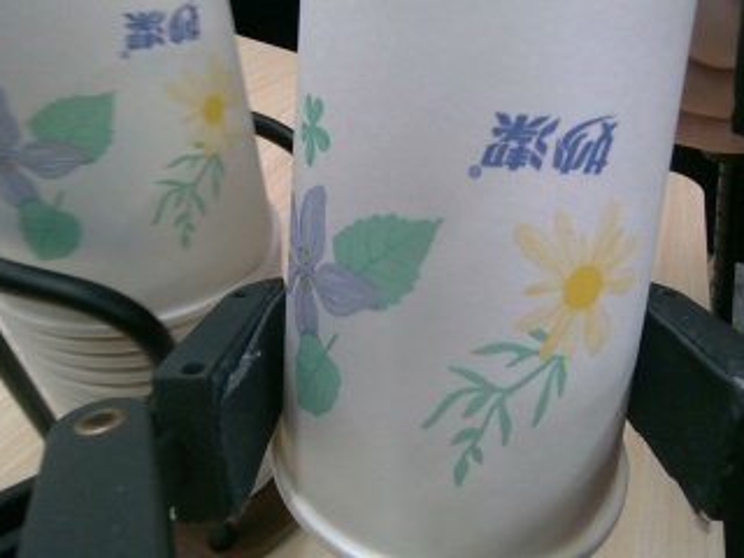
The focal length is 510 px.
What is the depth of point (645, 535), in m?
0.208
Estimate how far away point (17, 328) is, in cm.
11.6
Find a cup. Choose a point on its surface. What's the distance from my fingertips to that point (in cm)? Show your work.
Where the fingertips would meet: pixel (443, 312), depth ~ 11.4 cm
Cup: pixel (466, 289), depth ~ 5.4 cm
Forward = object depth - fingertip depth = 5.4 - 11.4 = -6.0 cm
Right of the fingertips ~ -0.3 cm
Down from the fingertips ~ -0.6 cm
Straight-line distance = sqrt(forward**2 + right**2 + down**2) = sqrt((-6.0)**2 + (-0.3)**2 + (-0.6)**2) = 6.0 cm
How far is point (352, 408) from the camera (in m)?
0.063
